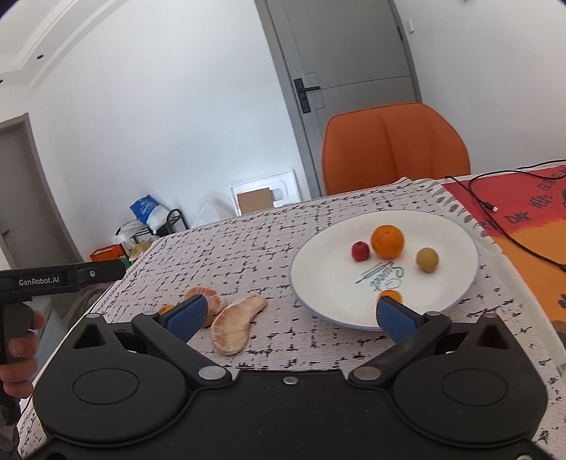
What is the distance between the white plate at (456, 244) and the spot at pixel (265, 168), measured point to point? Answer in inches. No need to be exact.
62
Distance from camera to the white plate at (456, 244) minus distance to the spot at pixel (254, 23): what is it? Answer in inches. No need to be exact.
-40
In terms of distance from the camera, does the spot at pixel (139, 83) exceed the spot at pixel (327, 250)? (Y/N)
Y
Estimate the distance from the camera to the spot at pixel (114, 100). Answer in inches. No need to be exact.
61
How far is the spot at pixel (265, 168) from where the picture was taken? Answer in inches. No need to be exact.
68
